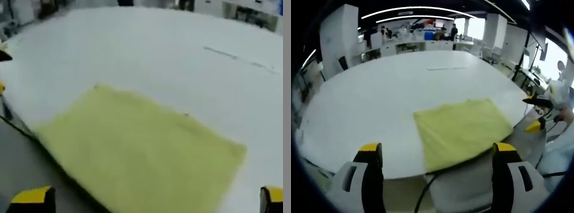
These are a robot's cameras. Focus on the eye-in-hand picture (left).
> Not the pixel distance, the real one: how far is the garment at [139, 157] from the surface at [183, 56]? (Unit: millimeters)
approximately 391 mm
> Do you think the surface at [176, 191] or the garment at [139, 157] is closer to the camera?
the surface at [176, 191]
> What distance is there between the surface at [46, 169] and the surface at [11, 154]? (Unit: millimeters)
approximately 113 mm
